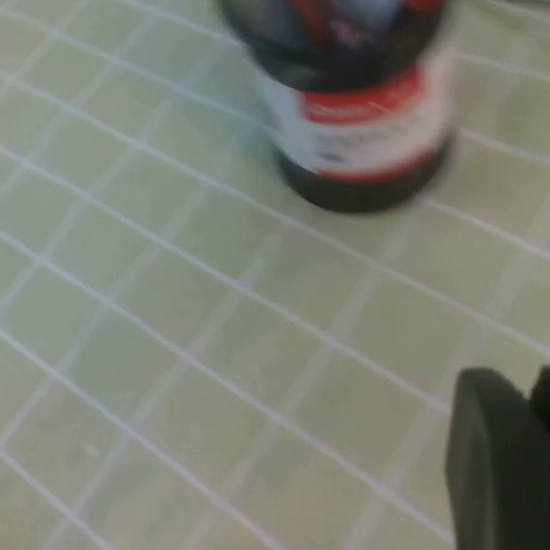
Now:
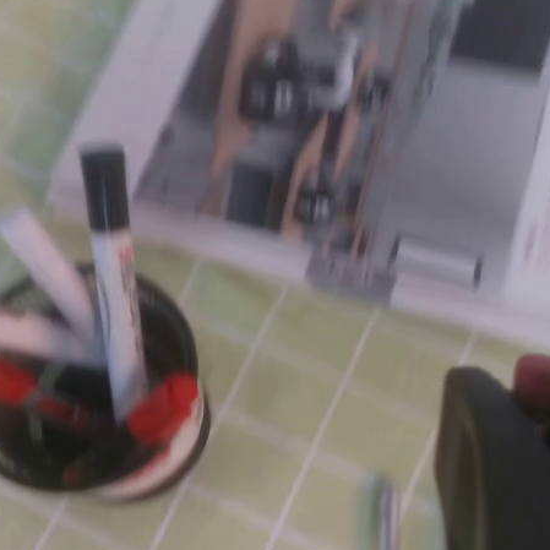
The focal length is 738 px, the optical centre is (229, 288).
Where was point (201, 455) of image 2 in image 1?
[442, 176]
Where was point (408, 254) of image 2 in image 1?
out of view
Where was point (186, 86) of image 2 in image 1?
out of view
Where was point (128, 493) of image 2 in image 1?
[371, 166]
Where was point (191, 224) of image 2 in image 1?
out of view
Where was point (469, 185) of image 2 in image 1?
out of view
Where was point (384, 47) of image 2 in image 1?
out of view
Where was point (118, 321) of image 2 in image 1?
out of view
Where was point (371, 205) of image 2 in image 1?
out of view
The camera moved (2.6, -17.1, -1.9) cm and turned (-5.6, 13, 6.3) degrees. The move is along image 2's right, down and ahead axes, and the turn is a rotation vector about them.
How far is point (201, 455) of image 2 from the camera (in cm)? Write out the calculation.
In image 1: (442, 176)
Lens distortion: small
Corrected for the turn = (442, 176) rotated by (5.6, -13, -6.3) degrees = (255, 93)
Disparity in y = 93 - 455 = -362 px
Pixels from centre = 93 - 288 = -195 px
Depth = (focal length · move down - pixels from centre · move ahead) / disparity = (738 · (-17.1) - (-195) · (-1.9)) / (-362) = (-12619.8 - 370.5) / (-362) = -12990.3 / (-362) = 35.9 cm
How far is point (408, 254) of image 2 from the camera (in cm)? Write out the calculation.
In image 1: out of view, so can't triangulate
Depth ≈ 37.1 cm
